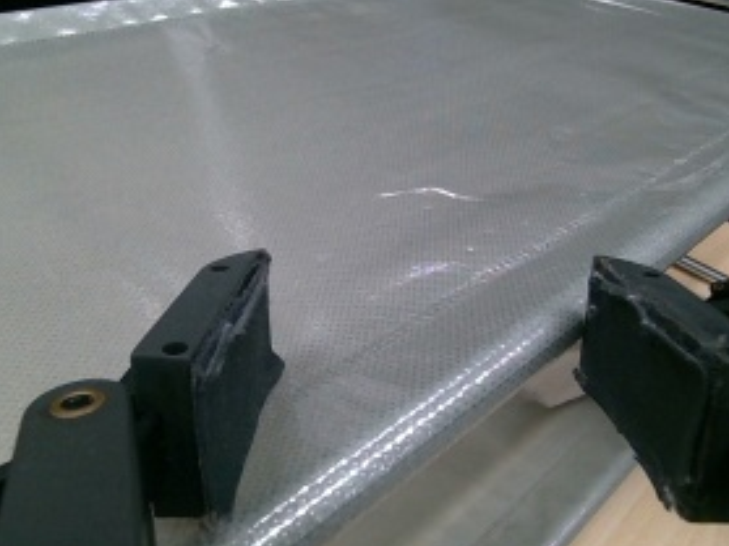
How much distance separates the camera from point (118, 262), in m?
Maybe 0.176 meters.
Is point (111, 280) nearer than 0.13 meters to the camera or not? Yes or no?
No.
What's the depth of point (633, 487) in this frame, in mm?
It's 288 millimeters away.
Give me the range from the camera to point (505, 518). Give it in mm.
Looks like 274 millimeters.
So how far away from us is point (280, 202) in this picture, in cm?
Its depth is about 19.7 centimeters.
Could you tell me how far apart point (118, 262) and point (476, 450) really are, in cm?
That's roughly 21.1 centimeters.
